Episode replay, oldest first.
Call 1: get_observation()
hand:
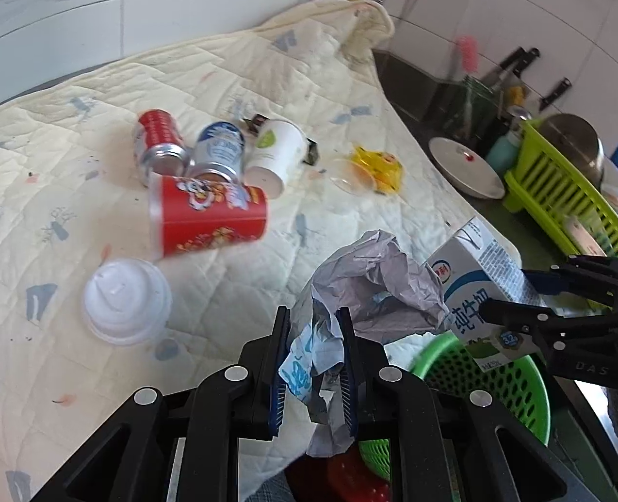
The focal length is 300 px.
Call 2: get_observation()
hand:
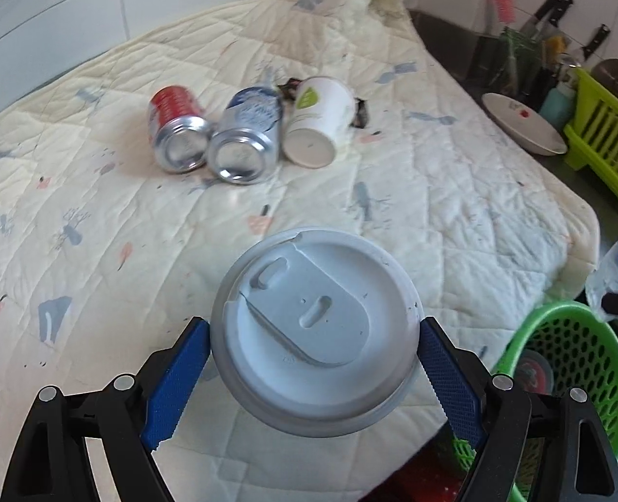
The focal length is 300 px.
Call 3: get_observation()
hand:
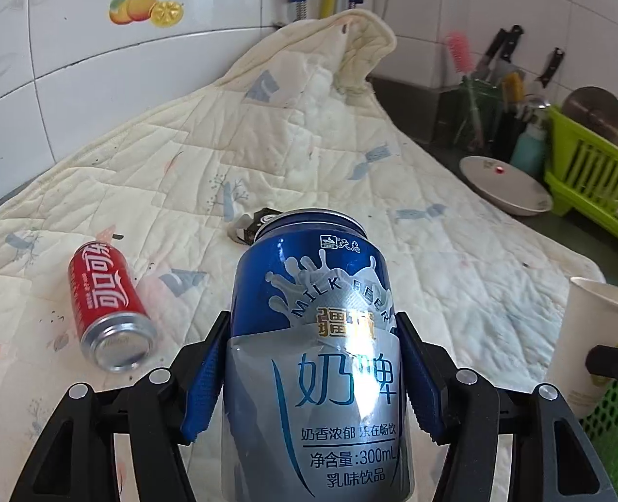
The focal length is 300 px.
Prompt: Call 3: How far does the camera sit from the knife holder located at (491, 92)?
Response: 49.9 cm

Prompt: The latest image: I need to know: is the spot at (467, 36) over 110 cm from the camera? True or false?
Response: false

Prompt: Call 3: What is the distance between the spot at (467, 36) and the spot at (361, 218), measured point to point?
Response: 66.7 cm

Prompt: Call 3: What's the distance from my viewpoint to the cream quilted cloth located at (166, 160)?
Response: 31.9 cm

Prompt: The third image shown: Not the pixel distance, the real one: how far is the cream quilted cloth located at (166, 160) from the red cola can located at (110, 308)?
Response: 21.1 cm

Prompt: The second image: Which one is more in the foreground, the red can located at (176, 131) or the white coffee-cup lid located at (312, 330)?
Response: the white coffee-cup lid

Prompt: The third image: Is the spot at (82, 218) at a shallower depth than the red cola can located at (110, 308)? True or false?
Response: false

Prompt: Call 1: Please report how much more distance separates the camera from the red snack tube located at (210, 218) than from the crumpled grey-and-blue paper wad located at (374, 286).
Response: 12.5 cm

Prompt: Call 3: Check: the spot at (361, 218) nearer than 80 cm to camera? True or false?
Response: true

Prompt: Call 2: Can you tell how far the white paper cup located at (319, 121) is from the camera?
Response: 25.7 cm

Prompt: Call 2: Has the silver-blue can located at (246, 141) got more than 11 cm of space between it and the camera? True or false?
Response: true

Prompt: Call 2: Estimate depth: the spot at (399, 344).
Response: 10.7 cm

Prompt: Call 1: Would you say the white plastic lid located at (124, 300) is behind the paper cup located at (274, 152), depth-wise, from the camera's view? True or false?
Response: false

